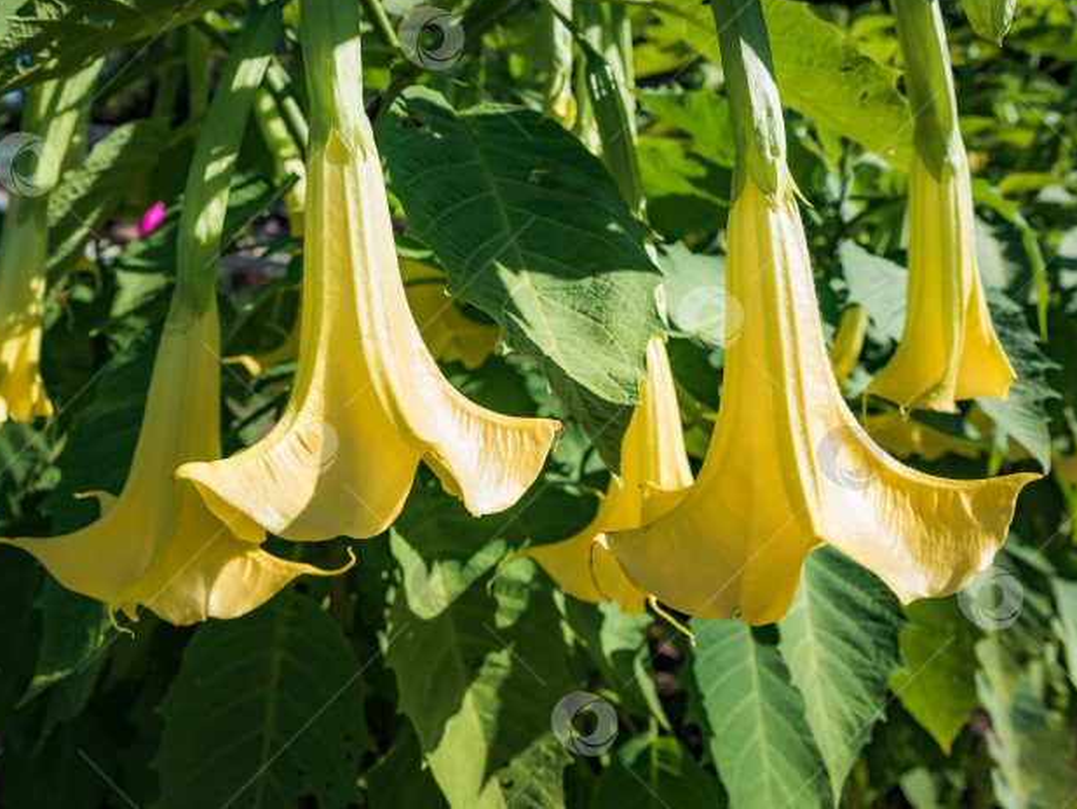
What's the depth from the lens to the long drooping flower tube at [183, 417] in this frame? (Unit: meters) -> 0.480 meters, roughly.
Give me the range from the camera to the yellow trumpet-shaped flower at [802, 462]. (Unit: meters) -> Around 0.406 meters.
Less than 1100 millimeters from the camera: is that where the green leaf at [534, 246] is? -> Yes
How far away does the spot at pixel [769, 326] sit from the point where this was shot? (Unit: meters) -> That's 0.421 meters.
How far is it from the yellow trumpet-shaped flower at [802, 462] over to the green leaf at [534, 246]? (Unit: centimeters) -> The distance is about 13.8 centimeters.
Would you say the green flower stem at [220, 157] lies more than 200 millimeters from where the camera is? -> Yes
